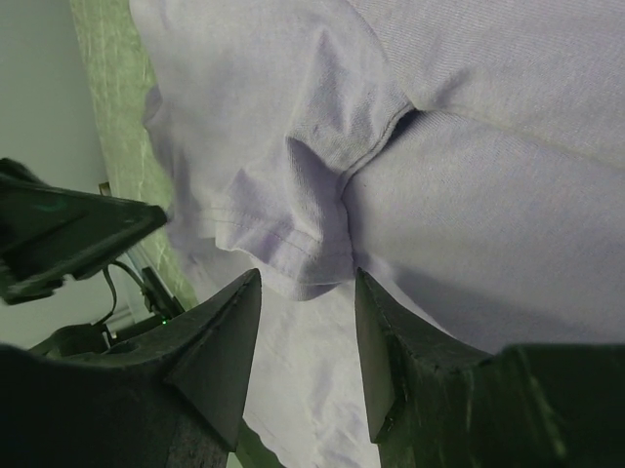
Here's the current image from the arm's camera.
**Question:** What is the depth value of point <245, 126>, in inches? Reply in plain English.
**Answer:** From the lens, point <245, 126> is about 7.9 inches away.

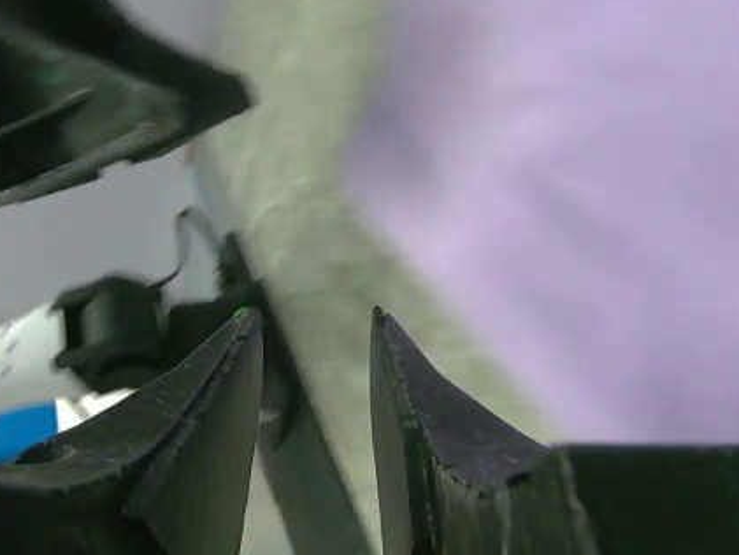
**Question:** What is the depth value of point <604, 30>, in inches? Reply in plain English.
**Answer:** From the lens, point <604, 30> is about 8.7 inches away.

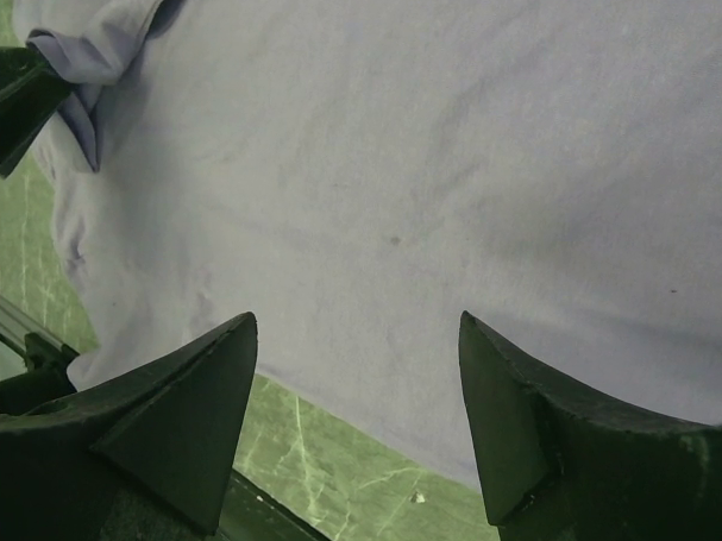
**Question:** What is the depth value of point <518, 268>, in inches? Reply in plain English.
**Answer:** From the lens, point <518, 268> is about 7.5 inches away.

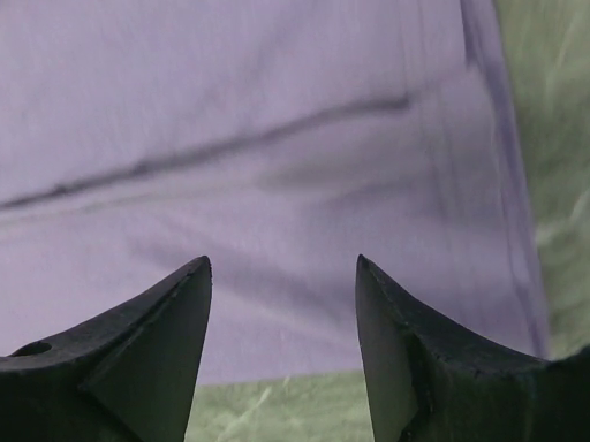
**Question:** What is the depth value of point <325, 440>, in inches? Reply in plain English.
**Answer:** From the lens, point <325, 440> is about 9.0 inches away.

